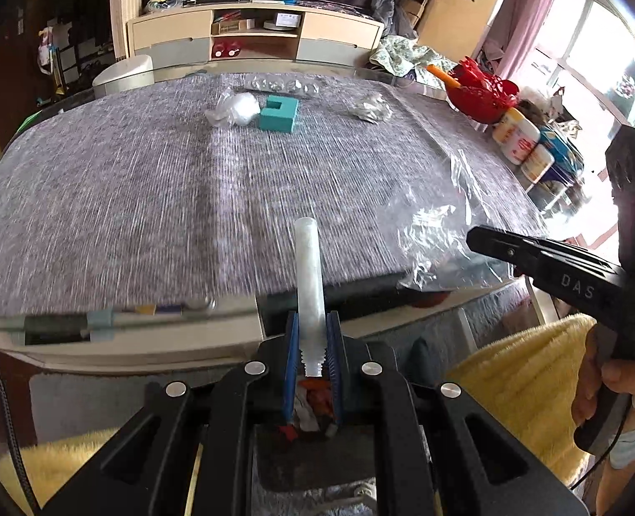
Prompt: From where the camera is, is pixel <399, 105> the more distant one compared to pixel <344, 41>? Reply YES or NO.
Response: NO

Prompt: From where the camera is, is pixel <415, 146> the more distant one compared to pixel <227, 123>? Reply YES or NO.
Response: YES

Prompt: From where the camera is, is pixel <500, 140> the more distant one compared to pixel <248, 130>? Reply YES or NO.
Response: YES

